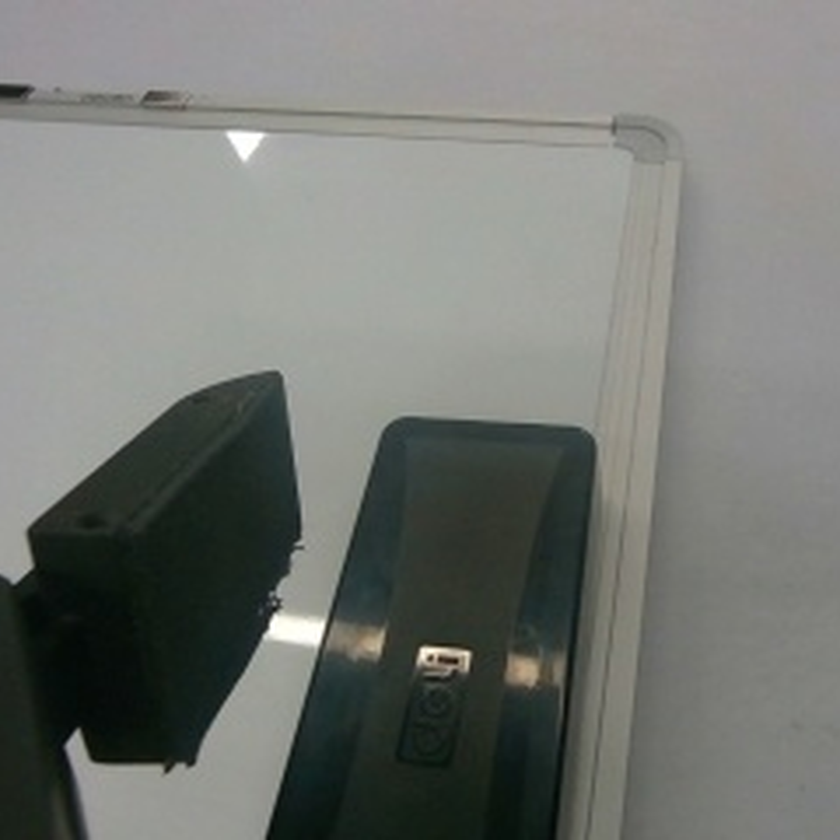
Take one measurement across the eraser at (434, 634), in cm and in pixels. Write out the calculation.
Real size ≈ 4.7 cm
Opposite edges: (325, 622), (572, 649)
Apparent size = √((572 − 325)² + (649 − 622)²) = 248 px
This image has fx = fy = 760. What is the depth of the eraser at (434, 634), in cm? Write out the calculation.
Depth = focal length × real size ÷ apparent size = 760 × 4.7 ÷ 248 = 14.4 cm
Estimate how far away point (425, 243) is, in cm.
25.0
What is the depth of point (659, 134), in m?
0.272
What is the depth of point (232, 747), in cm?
16.4
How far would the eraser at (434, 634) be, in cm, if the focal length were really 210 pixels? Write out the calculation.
Depth = focal length × real size ÷ apparent size = 210 × 4.7 ÷ 248 = 4.0 cm
